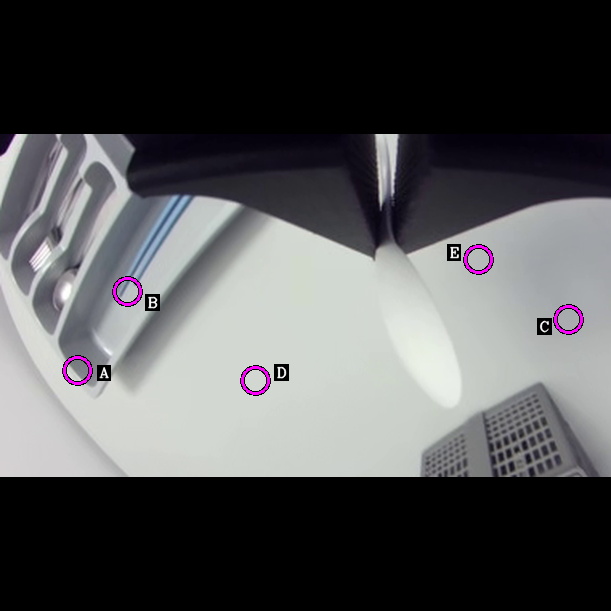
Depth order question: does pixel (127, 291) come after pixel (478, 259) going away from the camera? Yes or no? Yes
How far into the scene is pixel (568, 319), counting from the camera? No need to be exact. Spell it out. Two hundred forty-nine millimetres
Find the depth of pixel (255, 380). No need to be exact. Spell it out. Three hundred sixty-five millimetres
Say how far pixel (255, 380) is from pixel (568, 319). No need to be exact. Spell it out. Three hundred two millimetres
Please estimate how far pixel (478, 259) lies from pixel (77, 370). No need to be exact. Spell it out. Four hundred forty-three millimetres
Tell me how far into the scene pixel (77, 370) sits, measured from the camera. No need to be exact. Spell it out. Three hundred seventy-six millimetres
